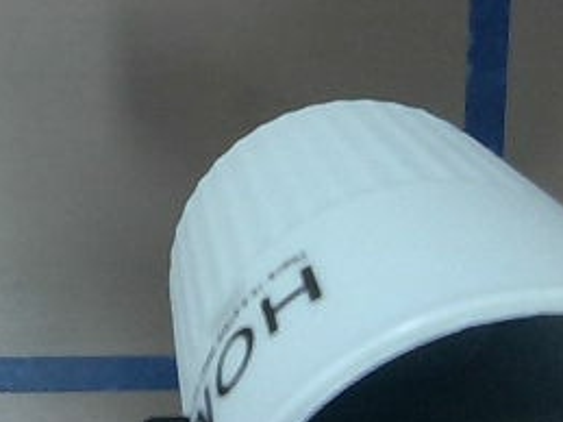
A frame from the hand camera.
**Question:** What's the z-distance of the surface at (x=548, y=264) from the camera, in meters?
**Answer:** That's 0.151 m.

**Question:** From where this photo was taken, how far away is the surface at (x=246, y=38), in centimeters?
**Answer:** It's about 24.5 cm away.

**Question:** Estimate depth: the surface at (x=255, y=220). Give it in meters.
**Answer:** 0.179 m.

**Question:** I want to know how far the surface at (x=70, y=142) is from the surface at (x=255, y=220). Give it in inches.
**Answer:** About 3.3 in.

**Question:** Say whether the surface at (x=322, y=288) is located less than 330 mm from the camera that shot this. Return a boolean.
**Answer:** true

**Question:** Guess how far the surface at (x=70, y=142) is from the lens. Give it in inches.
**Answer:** The surface at (x=70, y=142) sits about 9.7 in away.

